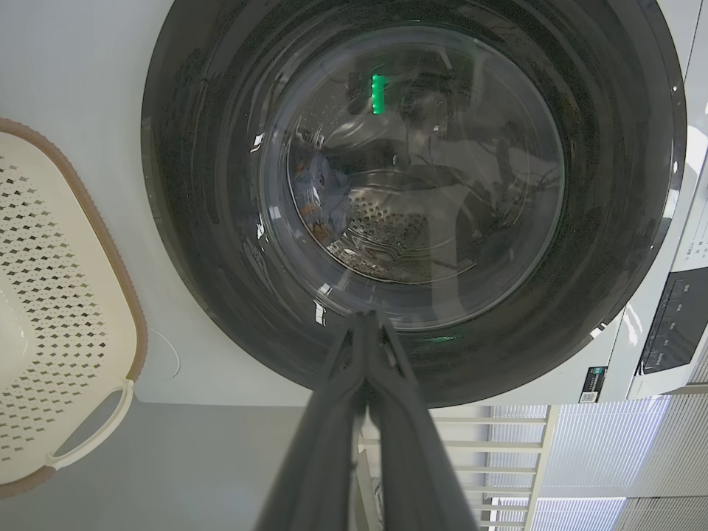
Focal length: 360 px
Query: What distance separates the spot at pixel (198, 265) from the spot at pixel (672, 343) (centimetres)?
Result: approx. 53.0 cm
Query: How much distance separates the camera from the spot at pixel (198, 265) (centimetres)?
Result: approx. 36.3 cm
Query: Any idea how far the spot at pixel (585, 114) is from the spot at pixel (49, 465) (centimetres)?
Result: approx. 50.3 cm
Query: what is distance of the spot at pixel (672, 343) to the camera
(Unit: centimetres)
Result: approx. 38.4 cm
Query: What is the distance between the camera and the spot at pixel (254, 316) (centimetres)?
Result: approx. 38.3 cm
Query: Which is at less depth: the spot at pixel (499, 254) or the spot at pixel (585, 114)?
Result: the spot at pixel (585, 114)
